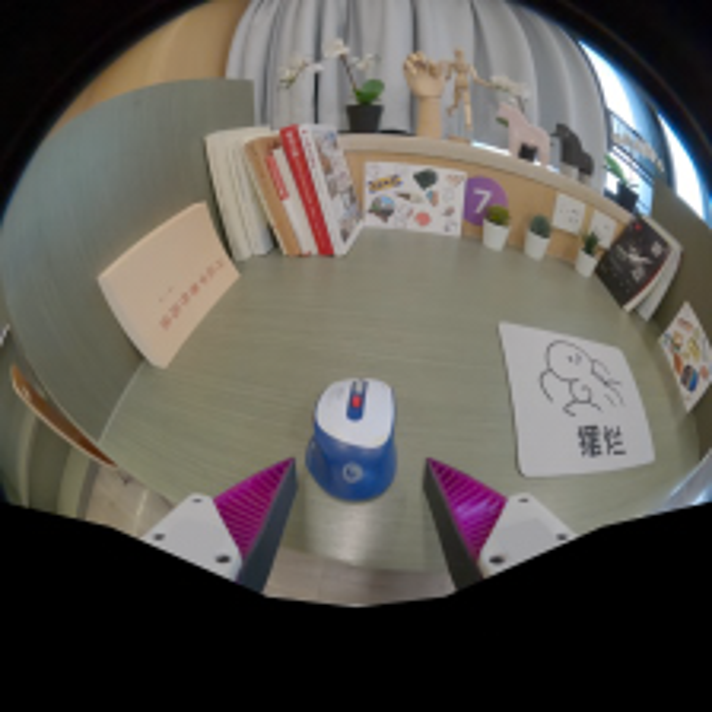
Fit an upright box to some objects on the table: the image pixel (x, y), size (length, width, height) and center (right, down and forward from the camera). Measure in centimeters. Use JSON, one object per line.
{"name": "blue and white device", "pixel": [351, 452], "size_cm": [9.6, 7.0, 4.2], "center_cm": [-0.4, 6.6, 21.5]}

